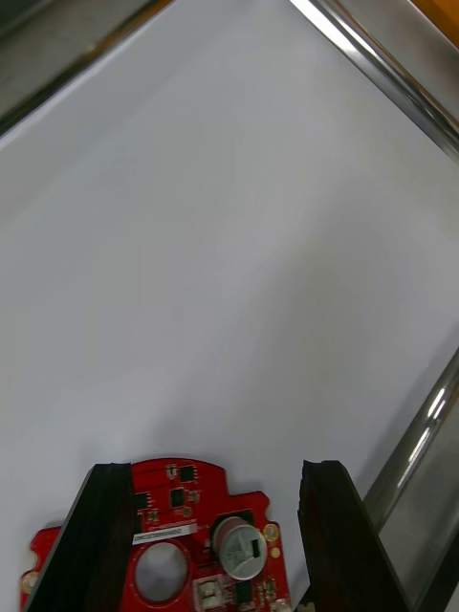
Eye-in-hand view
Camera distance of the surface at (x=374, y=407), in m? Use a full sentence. Relative to the camera, the surface at (x=374, y=407) sits at a depth of 0.166 m.
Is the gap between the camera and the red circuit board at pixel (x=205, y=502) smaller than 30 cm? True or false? True.
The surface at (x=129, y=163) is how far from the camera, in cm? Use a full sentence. The z-distance from the camera to the surface at (x=129, y=163) is 15.9 cm.
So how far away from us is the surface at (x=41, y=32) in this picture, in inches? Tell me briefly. The surface at (x=41, y=32) is at a depth of 5.4 in.
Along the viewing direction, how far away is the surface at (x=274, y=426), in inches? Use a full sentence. From the lens, the surface at (x=274, y=426) is about 6.1 in away.
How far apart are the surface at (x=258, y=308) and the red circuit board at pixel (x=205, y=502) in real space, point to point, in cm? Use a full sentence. The distance separating the surface at (x=258, y=308) and the red circuit board at pixel (x=205, y=502) is roughly 7.9 cm.
